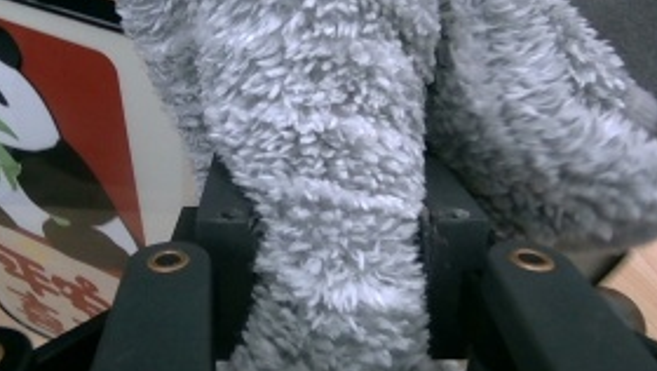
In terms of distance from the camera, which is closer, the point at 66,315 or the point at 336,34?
the point at 336,34

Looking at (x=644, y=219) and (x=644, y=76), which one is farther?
(x=644, y=76)

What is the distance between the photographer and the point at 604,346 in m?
0.060

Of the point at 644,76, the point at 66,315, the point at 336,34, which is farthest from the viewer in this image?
the point at 644,76

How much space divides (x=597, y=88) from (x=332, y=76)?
4.3 cm

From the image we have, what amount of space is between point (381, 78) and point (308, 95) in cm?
1.1

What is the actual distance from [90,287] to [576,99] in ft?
0.873

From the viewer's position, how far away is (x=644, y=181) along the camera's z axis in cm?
8.6

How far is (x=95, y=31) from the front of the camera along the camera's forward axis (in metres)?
0.143

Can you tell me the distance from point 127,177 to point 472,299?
0.488 ft

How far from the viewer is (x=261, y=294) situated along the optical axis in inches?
3.09

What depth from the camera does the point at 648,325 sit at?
398 mm

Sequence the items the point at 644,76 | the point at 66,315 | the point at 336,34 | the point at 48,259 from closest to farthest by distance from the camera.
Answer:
the point at 336,34, the point at 48,259, the point at 66,315, the point at 644,76

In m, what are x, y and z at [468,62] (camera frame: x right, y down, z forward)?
(0.022, -0.020, 0.082)

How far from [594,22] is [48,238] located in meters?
1.449

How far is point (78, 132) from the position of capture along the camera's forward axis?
0.179 m

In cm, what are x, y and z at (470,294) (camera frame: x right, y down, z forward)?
(2.0, 1.6, 7.8)

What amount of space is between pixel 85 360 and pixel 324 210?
3.9 centimetres

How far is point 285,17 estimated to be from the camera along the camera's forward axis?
0.074m

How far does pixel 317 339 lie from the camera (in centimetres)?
7.6

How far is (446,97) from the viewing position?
0.085 meters

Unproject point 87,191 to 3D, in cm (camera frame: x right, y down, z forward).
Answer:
(-10.0, 0.3, 20.4)

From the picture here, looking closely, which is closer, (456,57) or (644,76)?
(456,57)
